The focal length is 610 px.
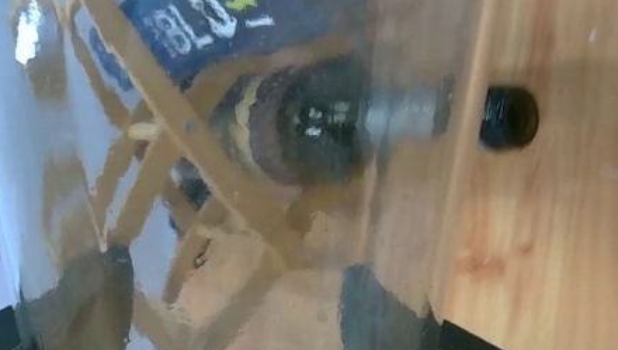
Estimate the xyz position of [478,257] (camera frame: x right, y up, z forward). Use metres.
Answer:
(0.099, -0.050, 0.374)

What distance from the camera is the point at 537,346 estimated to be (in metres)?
0.346

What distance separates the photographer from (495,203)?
1.197 feet

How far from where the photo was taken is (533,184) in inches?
13.60

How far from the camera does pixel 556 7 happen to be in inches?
13.10

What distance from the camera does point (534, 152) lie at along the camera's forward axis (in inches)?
13.55

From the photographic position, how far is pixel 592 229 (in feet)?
1.055

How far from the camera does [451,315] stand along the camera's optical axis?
392 mm

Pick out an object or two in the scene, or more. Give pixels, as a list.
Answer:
- clear bottle (194, 273)

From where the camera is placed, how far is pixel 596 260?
1.048 ft

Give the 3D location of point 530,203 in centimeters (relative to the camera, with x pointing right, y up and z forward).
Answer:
(11.9, -1.6, 34.7)
